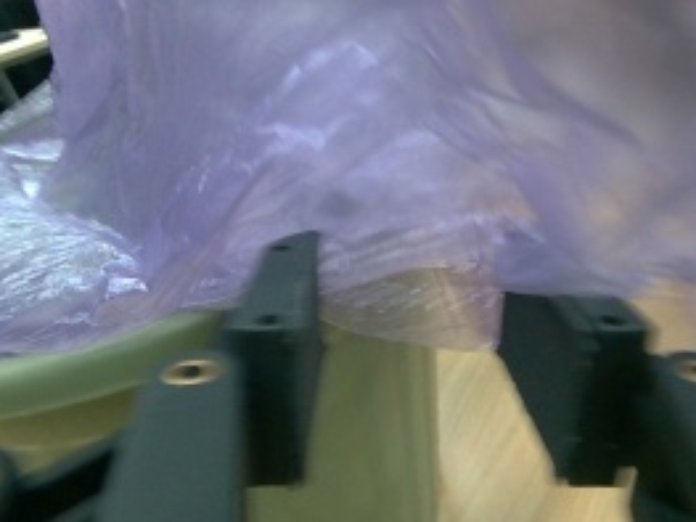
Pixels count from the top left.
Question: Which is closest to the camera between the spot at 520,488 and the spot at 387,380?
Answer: The spot at 387,380.

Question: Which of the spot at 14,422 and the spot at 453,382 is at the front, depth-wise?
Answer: The spot at 14,422.

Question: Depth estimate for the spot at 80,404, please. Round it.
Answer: 5 inches.

